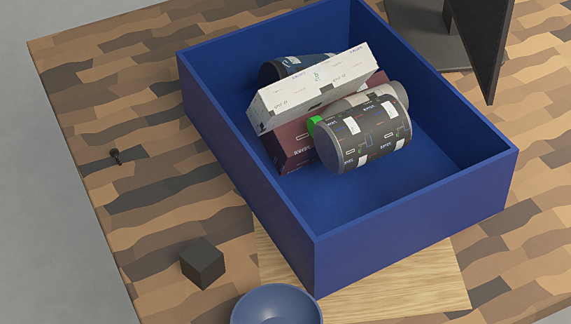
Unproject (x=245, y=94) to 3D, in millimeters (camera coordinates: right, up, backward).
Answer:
(-63, 106, -1313)

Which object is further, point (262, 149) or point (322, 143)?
point (262, 149)

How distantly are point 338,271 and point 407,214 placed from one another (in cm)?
11.0

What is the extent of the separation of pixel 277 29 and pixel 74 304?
1191 mm

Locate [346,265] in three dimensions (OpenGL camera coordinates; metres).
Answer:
(0.075, -0.127, -1.029)

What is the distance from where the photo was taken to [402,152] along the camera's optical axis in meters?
1.218

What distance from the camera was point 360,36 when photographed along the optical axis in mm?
1318

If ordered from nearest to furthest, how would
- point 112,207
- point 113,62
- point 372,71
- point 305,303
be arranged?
point 305,303
point 372,71
point 112,207
point 113,62

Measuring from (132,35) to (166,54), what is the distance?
0.083m

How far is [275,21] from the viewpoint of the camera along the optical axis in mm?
1253

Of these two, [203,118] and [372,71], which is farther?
[203,118]

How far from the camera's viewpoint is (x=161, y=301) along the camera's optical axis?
105.5 cm

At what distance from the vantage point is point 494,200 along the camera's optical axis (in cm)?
111.1

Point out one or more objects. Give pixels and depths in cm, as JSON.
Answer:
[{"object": "box", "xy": [311, 88], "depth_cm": 105.8}, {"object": "can", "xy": [362, 133], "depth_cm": 104.2}, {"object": "block", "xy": [202, 263], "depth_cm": 104.5}]

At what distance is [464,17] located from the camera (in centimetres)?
125.6

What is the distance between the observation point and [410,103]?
49.31 inches

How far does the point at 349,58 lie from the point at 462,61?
1.106 ft

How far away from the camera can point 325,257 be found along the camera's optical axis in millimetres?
994
